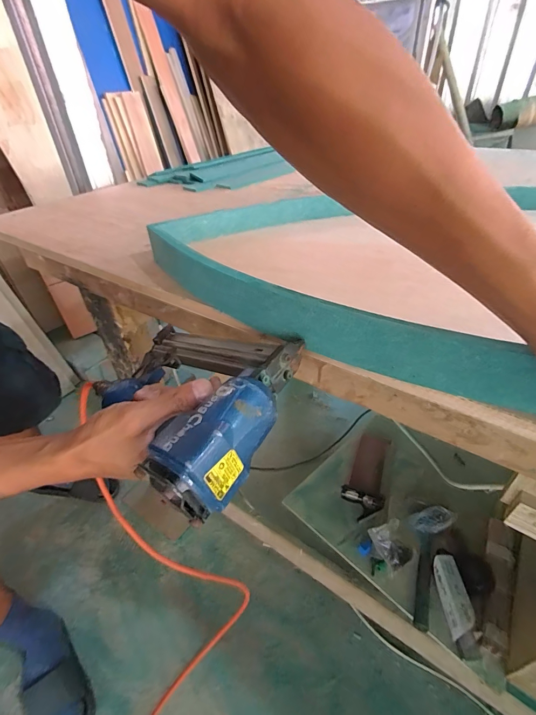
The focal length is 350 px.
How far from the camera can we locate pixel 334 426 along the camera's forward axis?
1276 mm

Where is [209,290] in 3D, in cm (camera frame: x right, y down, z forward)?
(-6.6, -7.6, 39.8)

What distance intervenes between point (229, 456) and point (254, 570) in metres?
0.854

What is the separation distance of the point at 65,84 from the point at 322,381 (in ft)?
2.957

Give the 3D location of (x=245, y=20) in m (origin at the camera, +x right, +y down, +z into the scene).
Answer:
(-0.010, -0.157, 0.163)

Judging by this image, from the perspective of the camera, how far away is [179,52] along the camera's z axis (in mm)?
1953

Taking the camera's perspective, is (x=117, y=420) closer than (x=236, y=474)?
No

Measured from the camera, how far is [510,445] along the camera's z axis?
1.121 ft

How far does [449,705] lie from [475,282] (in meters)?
0.930

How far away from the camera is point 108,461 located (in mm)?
278

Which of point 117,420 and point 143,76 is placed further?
point 143,76

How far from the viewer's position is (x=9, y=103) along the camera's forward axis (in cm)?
136.8

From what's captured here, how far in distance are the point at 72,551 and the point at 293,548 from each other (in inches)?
25.58

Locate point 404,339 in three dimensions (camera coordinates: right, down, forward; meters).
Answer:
(0.106, -0.014, 0.273)

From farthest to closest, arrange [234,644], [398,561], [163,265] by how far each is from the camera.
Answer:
[234,644], [398,561], [163,265]

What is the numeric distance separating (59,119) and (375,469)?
1169 mm

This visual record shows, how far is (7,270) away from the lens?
157.5cm

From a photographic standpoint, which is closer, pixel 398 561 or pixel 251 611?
pixel 398 561

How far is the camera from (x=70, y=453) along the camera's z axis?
27.6 centimetres

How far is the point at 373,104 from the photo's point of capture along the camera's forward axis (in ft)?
0.552

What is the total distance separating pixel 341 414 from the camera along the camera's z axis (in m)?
1.322

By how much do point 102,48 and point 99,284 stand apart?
5.271 feet

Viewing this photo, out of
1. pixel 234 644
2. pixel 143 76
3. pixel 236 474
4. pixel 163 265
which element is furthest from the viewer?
pixel 143 76
